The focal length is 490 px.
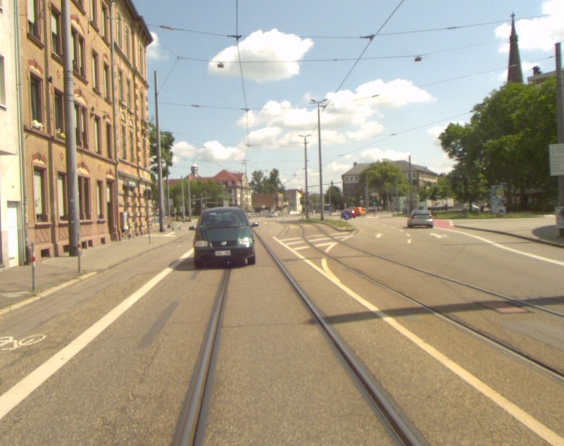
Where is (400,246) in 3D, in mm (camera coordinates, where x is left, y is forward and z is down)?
(-4465, 19551, 902)

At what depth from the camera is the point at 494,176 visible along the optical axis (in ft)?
241

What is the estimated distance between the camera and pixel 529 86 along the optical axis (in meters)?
77.2

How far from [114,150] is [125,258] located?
11048mm

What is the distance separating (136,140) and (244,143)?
936 centimetres

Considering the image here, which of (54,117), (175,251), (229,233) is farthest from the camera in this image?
(175,251)

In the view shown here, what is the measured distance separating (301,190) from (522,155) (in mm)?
29734

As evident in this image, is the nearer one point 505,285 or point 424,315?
point 424,315

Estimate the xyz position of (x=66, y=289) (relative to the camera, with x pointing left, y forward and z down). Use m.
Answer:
(5.17, 11.33, 1.56)

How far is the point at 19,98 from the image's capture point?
15247mm

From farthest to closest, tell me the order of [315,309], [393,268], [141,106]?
1. [141,106]
2. [393,268]
3. [315,309]

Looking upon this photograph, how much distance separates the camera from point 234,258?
1346cm

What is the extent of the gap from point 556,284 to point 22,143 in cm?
1514

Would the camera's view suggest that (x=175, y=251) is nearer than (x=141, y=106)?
Yes

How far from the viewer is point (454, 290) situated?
9.58 metres

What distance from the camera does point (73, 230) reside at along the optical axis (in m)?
18.0

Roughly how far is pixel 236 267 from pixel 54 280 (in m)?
5.01

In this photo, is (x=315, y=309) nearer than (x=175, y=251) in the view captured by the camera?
Yes

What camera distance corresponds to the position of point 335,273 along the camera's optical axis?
12.2 meters

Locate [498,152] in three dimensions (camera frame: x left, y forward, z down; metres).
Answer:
(-30.55, 73.37, -10.17)

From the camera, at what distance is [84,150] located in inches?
853

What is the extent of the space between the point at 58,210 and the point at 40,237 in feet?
6.57

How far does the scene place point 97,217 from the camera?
23.7 m
